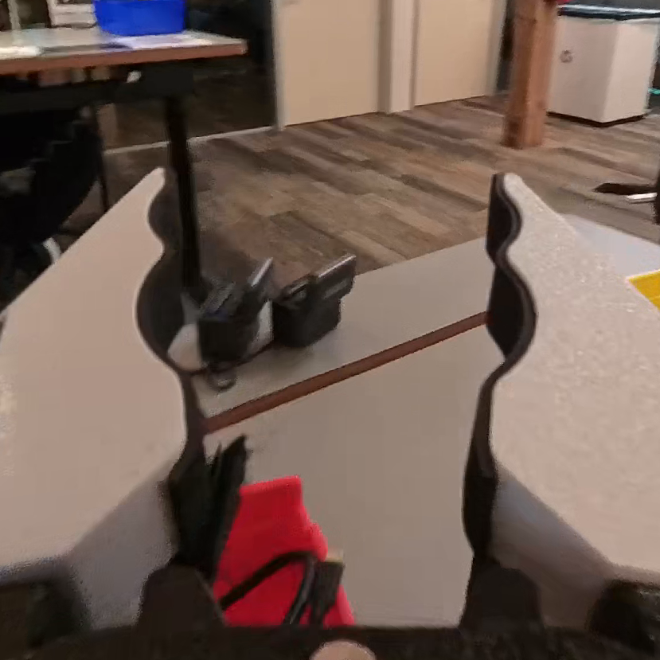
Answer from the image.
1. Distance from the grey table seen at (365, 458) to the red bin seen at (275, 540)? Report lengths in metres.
0.171
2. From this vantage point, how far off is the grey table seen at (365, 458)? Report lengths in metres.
0.541
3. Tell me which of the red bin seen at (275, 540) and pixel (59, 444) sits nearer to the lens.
pixel (59, 444)
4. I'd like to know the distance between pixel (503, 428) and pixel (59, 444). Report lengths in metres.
0.051
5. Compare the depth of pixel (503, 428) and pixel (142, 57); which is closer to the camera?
pixel (503, 428)
